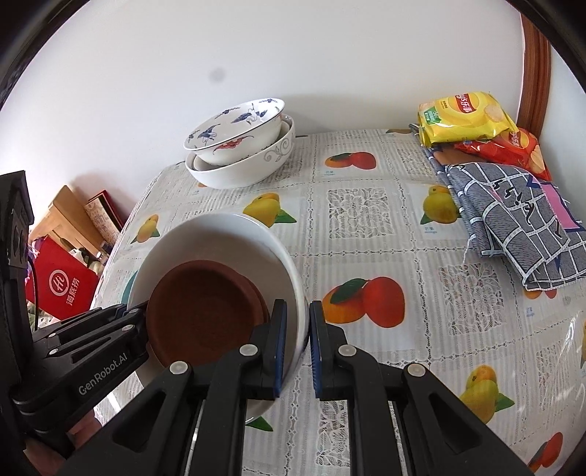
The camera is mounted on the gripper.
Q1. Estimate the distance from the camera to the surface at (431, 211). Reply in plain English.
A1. The camera is separated from the surface at (431, 211) by 251 mm.

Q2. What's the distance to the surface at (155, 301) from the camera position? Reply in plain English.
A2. From the lens, the surface at (155, 301) is about 110 mm away.

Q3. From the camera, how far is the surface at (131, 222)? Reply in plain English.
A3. From where the picture was taken, the surface at (131, 222) is about 394 mm away.

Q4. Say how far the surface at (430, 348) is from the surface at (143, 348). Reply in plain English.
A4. As the crow flies, the surface at (430, 348) to the surface at (143, 348) is 224 mm.

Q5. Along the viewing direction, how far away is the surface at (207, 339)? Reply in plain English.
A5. Looking through the camera, the surface at (207, 339) is about 114 mm away.

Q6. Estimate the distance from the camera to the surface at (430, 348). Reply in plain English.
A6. The distance between the lens and the surface at (430, 348) is 168 mm.

